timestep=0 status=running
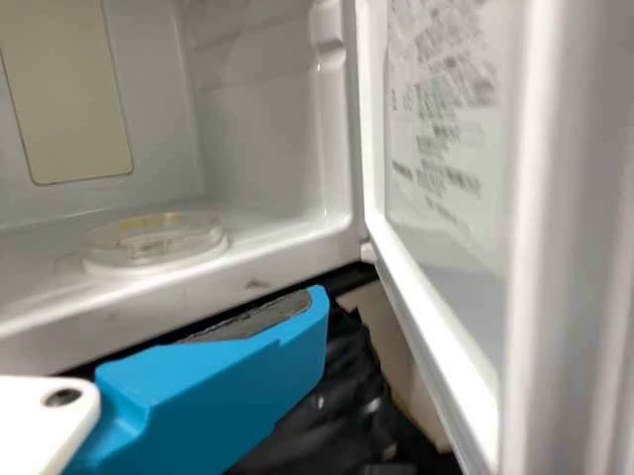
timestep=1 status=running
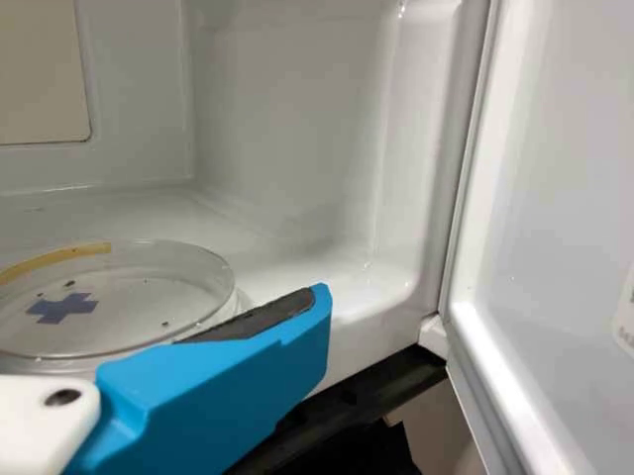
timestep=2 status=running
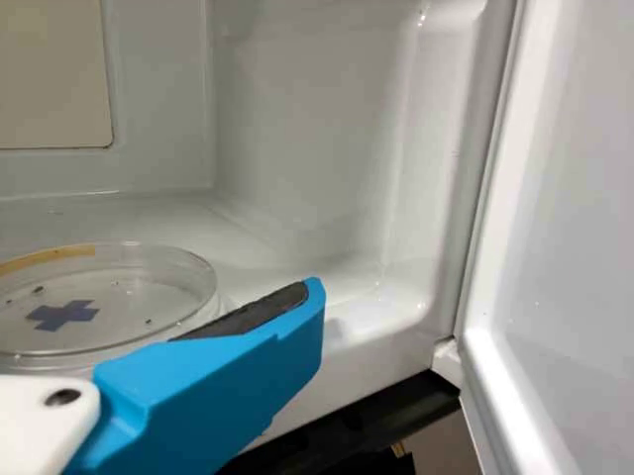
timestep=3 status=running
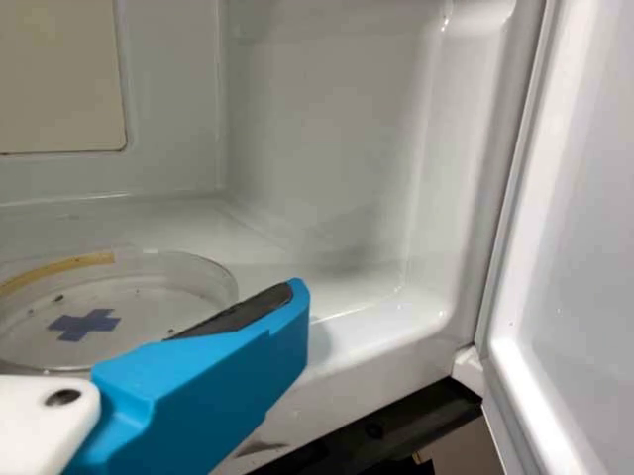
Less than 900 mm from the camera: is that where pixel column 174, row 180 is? Yep.
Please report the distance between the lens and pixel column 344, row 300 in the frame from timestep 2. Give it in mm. 216
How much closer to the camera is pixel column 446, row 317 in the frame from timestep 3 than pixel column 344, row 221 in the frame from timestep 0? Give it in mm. 162
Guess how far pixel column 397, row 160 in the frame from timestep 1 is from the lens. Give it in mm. 212
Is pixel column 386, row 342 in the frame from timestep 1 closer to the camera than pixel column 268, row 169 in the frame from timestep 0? Yep.
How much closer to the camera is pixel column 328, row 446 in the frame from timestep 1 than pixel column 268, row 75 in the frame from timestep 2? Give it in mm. 86
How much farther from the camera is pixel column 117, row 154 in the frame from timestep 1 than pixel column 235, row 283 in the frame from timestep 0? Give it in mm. 55
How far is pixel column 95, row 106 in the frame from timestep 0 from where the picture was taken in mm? 458
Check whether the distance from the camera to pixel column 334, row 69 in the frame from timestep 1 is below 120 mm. Nope.
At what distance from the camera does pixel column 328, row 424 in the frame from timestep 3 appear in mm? 177
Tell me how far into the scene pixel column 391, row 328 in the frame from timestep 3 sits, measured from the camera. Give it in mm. 199
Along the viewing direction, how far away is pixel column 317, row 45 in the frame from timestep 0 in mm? 348
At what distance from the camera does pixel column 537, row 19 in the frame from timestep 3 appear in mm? 162
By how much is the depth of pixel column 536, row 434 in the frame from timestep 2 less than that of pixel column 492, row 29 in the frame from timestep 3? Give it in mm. 43
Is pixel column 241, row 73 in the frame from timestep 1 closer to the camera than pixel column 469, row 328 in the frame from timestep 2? Nope.
